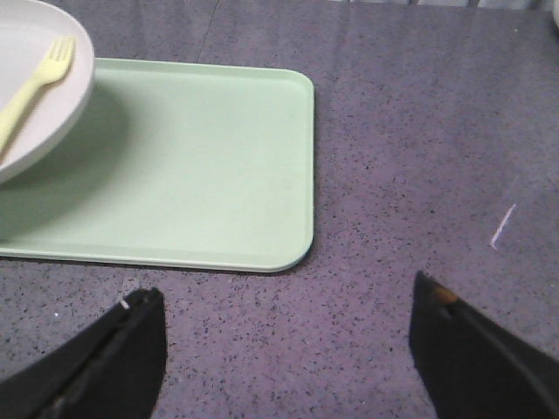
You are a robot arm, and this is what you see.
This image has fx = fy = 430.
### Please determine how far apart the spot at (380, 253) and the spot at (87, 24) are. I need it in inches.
18.7 in

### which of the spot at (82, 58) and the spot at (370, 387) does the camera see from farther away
The spot at (82, 58)

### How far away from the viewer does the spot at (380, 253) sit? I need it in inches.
12.7 in

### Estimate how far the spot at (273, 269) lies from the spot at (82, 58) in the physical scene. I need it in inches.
9.4 in

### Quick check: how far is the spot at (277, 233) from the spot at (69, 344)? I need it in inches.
9.8 in

